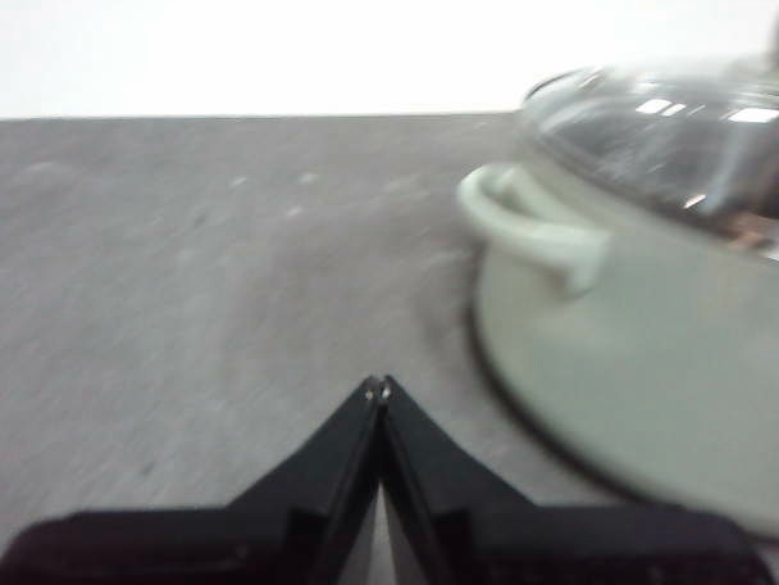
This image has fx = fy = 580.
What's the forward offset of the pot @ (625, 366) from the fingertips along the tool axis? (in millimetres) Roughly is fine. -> 84
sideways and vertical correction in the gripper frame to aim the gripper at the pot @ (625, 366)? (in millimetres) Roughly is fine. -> right 95, then down 39
